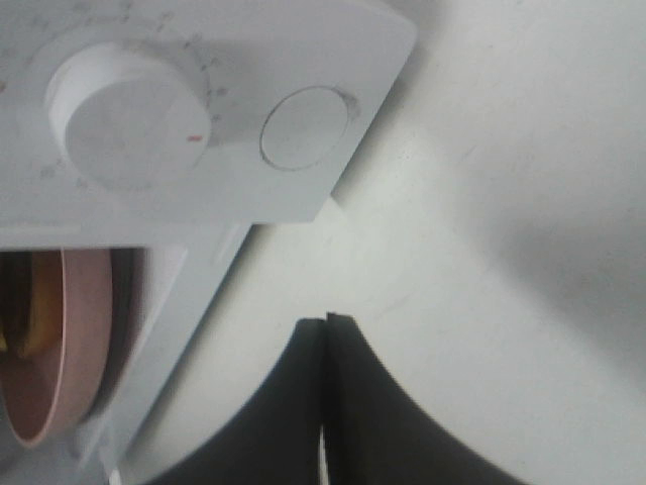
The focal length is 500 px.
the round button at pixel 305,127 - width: 36 mm
